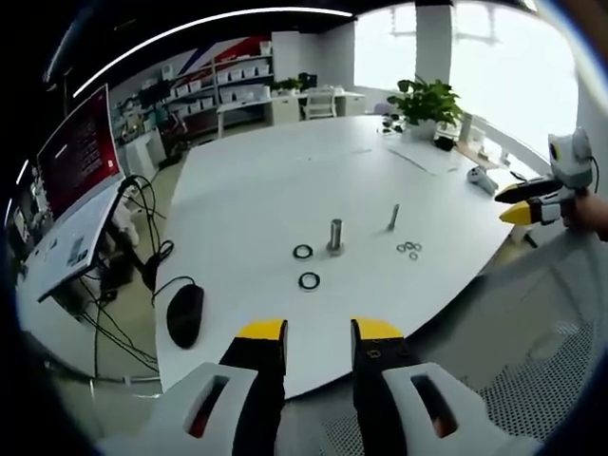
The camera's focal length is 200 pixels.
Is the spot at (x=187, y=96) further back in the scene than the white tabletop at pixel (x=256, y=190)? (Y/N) Y.
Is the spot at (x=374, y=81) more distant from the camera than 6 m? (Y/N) N.
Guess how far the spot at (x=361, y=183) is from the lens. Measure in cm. Approximately 54.3 cm.
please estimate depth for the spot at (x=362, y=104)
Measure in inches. Approximately 113.0 in.
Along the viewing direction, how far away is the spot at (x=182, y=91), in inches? Approximately 130.1 in.
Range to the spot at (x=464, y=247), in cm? Approximately 36.3 cm.
